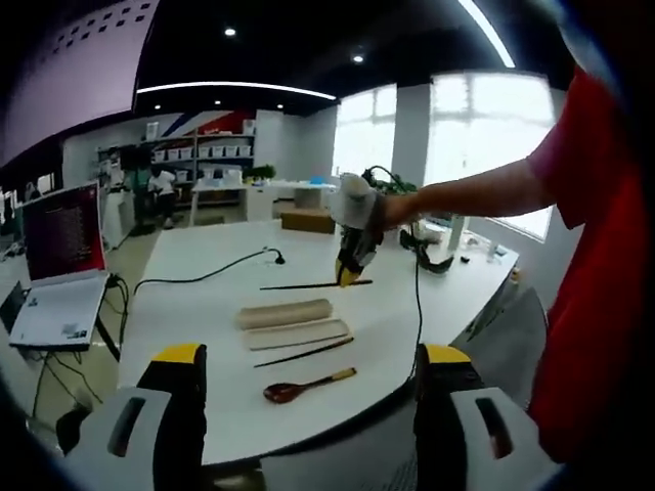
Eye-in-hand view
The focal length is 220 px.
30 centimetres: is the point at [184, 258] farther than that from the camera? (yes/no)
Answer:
Yes
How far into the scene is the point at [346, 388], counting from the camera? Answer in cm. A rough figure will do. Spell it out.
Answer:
Thirty-four centimetres
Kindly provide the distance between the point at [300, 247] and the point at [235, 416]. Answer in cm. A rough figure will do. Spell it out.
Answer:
Seventy-six centimetres
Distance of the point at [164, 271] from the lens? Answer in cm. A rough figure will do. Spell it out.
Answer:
Sixty-three centimetres
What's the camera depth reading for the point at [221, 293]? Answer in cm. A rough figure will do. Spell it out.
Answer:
Fifty-eight centimetres
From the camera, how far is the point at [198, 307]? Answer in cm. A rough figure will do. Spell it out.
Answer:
Fifty centimetres
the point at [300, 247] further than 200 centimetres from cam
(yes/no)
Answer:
No
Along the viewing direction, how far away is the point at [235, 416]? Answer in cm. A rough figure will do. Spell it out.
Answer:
Twenty-six centimetres
